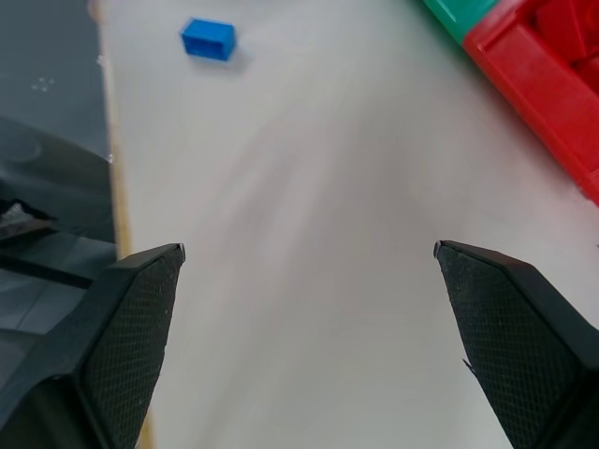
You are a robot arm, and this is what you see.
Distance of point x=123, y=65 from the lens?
~10.1 inches
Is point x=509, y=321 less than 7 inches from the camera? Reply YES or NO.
YES
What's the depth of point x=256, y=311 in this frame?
~6.6 inches
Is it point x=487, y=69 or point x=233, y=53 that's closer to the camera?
point x=487, y=69
